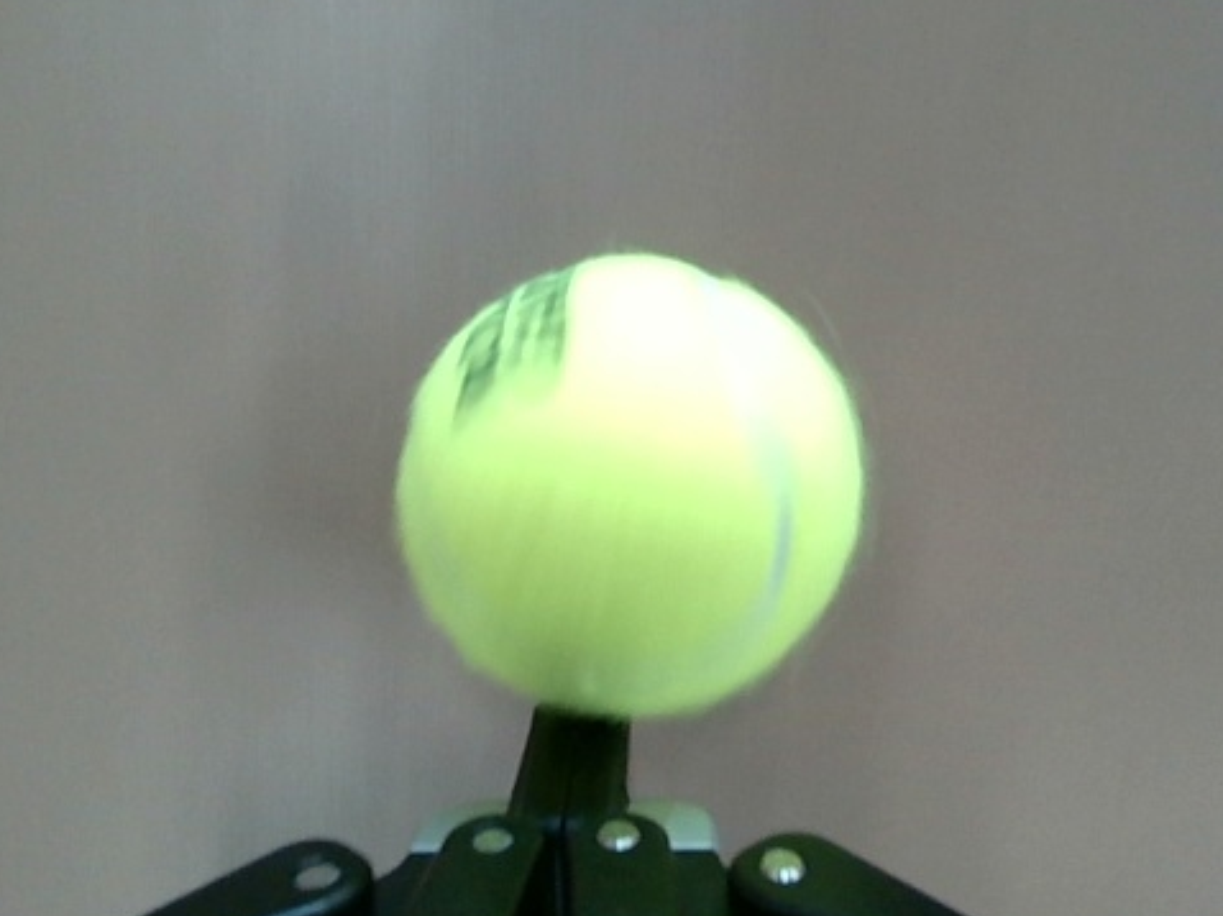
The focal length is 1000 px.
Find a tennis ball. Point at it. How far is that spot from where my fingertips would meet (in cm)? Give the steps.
Where the fingertips would meet: pixel (582, 762), depth ≈ 16.4 cm
Tennis ball: pixel (633, 459), depth ≈ 13.1 cm
Ahead = object depth - fingertip depth = 13.1 - 16.4 = -3.3 cm
Right of the fingertips ≈ 0.9 cm
Down from the fingertips ≈ -5.3 cm
Total distance = √(ahead² + right² + down²) = √((-3.3)² + 0.9² + (-5.3)²) = 6.3 cm
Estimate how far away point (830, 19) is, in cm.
17.6
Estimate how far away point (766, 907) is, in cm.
10.4
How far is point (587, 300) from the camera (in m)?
0.136
